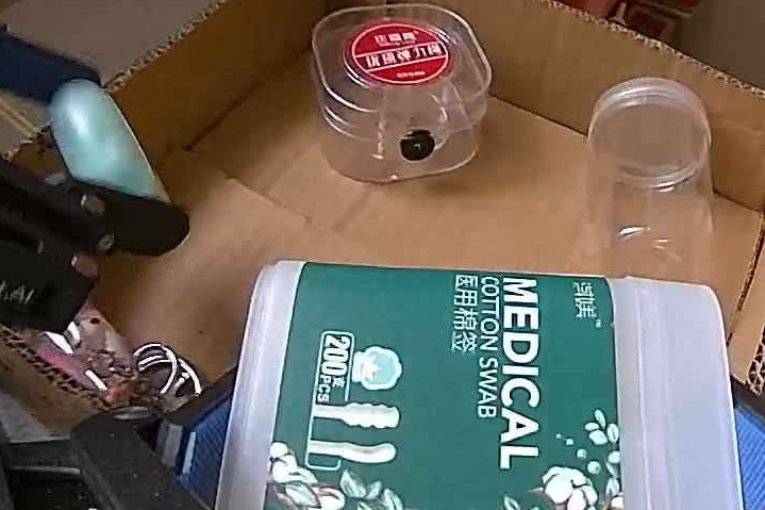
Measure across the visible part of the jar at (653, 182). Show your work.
Actual span: about 5.4 cm
Edges: (588, 184), (710, 181)
Span in pixels = sqrt((710 - 588)^2 + (184 - 181)^2) = 122 px
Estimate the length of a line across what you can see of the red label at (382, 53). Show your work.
Actual span: about 4.4 cm
Edges: (346, 53), (449, 53)
Span in pixels = 449 - 346 = 103 px
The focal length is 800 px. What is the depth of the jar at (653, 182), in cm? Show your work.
Depth = focal length * actual span / span in pixels = 800 * 5.4 / 122 = 35.4 cm
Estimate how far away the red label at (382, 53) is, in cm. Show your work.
Depth = focal length * actual span / span in pixels = 800 * 4.4 / 103 = 34.2 cm
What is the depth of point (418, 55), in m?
0.329
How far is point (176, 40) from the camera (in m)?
0.295
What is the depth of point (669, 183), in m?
0.330
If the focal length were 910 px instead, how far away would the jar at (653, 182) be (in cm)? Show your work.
Depth = focal length * actual span / span in pixels = 910 * 5.4 / 122 = 40.3 cm
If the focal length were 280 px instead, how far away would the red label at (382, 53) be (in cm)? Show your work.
Depth = focal length * actual span / span in pixels = 280 * 4.4 / 103 = 12.0 cm
